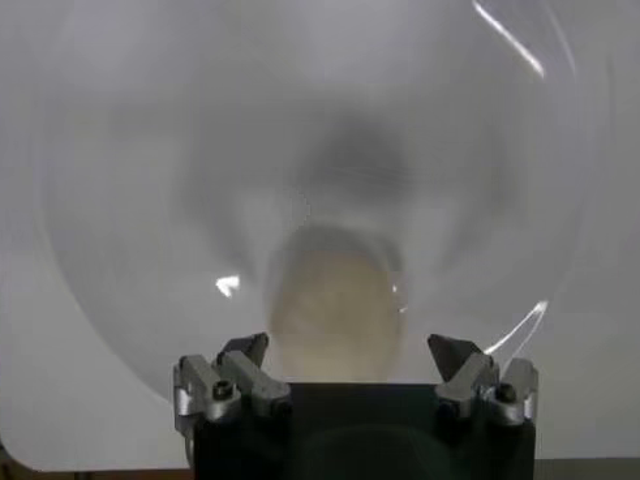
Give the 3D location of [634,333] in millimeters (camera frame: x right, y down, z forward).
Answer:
(223, 66, 294)

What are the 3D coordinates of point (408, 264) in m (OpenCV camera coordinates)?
(0.057, 0.016, 0.275)

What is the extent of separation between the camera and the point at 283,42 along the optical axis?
25.4cm

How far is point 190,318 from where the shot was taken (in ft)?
0.885

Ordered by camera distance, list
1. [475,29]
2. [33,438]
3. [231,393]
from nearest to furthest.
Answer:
[231,393], [475,29], [33,438]

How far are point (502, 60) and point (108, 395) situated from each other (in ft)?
1.060

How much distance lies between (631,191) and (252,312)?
26.8cm

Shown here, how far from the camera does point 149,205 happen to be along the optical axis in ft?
0.849

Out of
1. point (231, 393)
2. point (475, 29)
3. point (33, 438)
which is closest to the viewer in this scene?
point (231, 393)

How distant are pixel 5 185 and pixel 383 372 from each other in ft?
0.852

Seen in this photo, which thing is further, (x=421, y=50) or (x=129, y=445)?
(x=129, y=445)

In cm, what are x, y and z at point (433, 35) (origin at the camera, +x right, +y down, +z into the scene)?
(6.9, -12.3, 25.6)

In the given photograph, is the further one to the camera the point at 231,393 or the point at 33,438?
the point at 33,438

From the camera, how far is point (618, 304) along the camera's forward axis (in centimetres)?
29.2

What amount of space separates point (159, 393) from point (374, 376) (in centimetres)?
13.2

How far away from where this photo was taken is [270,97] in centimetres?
25.8

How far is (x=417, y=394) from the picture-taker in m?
0.159

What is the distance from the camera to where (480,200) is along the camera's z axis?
272 millimetres

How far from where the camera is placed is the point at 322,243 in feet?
0.888

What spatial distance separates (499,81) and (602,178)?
101 mm

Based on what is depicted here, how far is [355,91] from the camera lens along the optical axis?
10.28 inches
